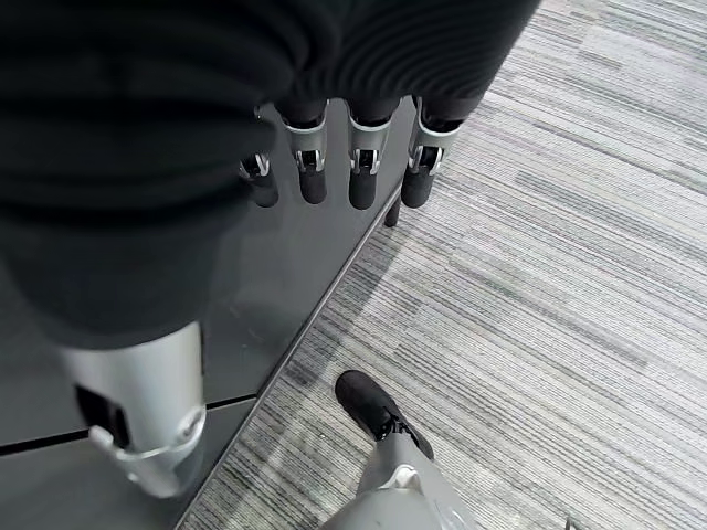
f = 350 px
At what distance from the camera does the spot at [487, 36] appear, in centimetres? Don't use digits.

Six centimetres.

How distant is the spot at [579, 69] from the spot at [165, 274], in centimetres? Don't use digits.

Ninety-five centimetres.

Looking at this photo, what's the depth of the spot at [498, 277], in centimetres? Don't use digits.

Sixty-one centimetres.

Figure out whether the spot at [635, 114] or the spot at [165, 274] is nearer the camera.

The spot at [165, 274].

